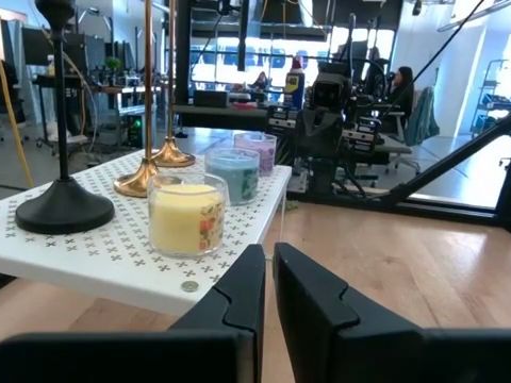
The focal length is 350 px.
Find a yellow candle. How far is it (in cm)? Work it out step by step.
Position in the image: (185, 205)
Opposite edges: (150, 220), (223, 220)
Size in the image = 223 - 150 = 73 px
Actual size ≈ 4.6 cm
Distance from the camera = focal length × actual size / size in the image = 350 × 4.6 / 73 = 22.1 cm
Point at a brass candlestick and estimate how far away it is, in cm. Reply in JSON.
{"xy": [169, 157], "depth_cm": 42.5}
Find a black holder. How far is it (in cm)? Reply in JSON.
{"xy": [67, 211], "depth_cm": 24.0}
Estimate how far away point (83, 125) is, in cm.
449.7
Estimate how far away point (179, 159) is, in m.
0.430
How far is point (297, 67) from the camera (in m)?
1.100
